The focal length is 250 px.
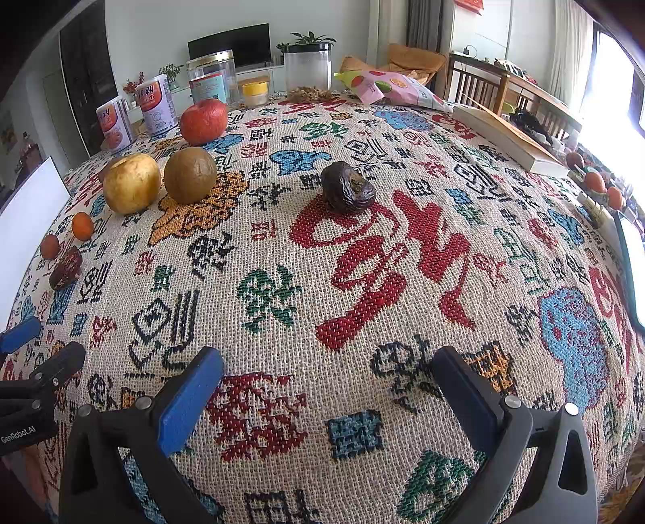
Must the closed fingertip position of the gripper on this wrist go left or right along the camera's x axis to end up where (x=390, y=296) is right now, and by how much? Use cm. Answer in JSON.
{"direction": "right", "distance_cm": 3.3}

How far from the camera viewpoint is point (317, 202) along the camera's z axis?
176mm

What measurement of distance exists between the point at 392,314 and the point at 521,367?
8.2 centimetres

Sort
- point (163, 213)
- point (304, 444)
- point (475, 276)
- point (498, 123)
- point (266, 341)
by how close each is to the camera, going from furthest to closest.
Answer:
point (498, 123) > point (163, 213) > point (475, 276) > point (266, 341) > point (304, 444)

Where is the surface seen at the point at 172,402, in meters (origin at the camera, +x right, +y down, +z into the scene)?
(-0.050, 0.041, 0.062)

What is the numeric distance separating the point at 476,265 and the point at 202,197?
211 millimetres

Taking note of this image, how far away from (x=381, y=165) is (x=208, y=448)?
0.761 ft

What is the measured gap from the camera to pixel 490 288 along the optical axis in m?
0.128

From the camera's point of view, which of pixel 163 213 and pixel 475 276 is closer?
pixel 475 276

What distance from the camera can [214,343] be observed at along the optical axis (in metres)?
0.112

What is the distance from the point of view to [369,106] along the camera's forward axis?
33.6 cm

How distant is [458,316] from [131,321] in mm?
190

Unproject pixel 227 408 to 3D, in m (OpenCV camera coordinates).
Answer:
(-0.044, 0.059, 0.094)

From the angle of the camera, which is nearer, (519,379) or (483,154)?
(519,379)

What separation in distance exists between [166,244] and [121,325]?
0.067m

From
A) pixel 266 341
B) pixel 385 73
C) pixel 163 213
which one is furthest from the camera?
pixel 385 73

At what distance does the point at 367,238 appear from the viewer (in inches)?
6.00

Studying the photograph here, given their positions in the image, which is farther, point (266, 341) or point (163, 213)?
point (163, 213)

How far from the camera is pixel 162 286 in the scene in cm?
13.3

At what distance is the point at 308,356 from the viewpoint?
11.0cm

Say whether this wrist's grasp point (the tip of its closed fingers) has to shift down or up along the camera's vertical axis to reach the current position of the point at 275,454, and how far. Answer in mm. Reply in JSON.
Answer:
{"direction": "down", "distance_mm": 37}

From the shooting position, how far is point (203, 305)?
0.410 feet

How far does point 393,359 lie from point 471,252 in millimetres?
94

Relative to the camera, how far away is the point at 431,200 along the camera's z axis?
179mm

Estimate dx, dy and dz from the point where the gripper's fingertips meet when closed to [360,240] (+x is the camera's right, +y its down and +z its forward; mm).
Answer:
(21, -59, 22)

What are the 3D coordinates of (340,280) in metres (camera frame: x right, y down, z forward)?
(0.008, 0.002, 0.134)

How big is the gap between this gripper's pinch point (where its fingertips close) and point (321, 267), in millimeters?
43
